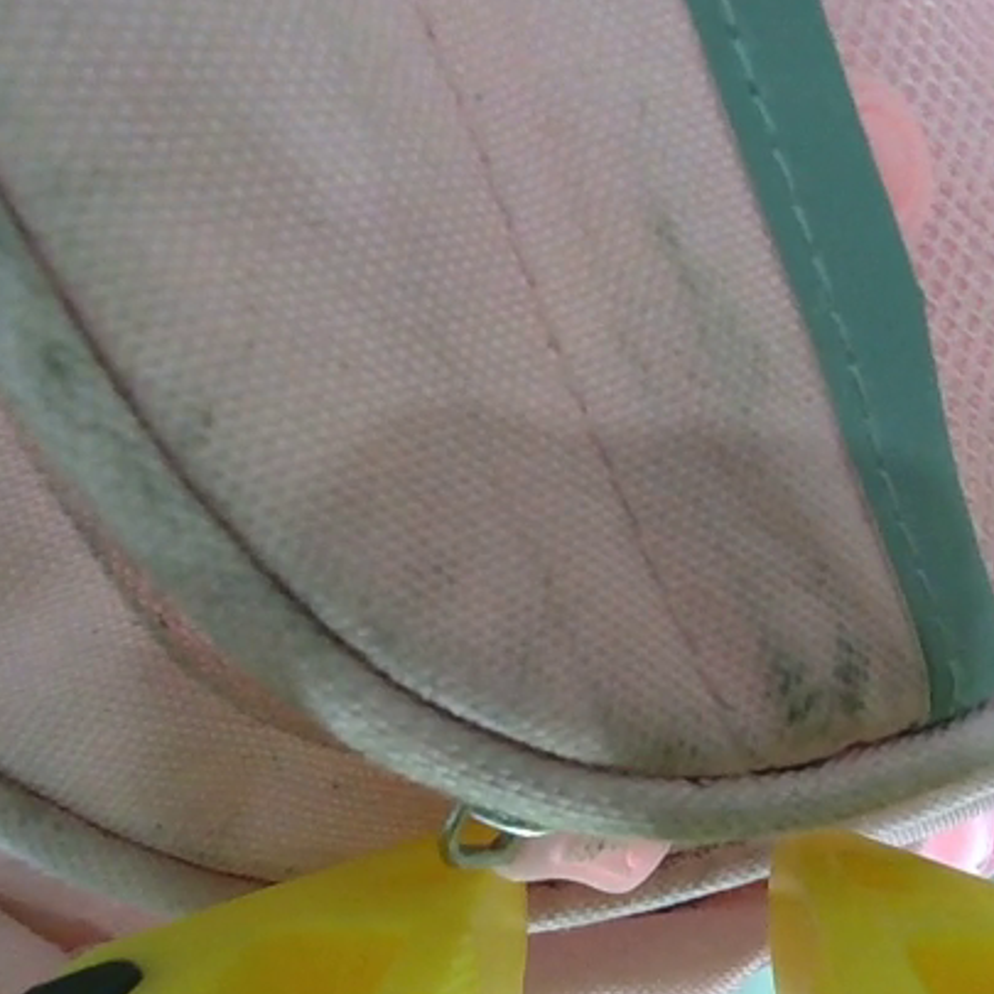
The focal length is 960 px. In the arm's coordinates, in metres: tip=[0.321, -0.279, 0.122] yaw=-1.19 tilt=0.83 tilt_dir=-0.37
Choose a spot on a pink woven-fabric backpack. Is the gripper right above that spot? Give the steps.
Pink woven-fabric backpack: pixel (634, 425)
Going straight down, the gripper lands at: (634, 864)
Error right in the picture ≈ -0.018 m
Error up in the picture ≈ 0.039 m
Picture right, in the arm's axes = (cos(yaw), sin(yaw)) = (cos(-1.19), sin(-1.19)) = (0.372, -0.928)
Picture up, in the arm's axes = (-sin(yaw), cos(yaw)) = (0.928, 0.372)
Move = error right · picture right + error up · picture up = -0.018 · (0.372, -0.928) + 0.039 · (0.928, 0.372) = (0.029, 0.031) m
Target = tip + move = (0.321, -0.279) + (0.029, 0.031) = (0.350, -0.248) m
Length of the move = √(0.029² + 0.031²) = 0.042 m
Lined up (within 0.02 m)? 0.042 ≥ 0.02, so no
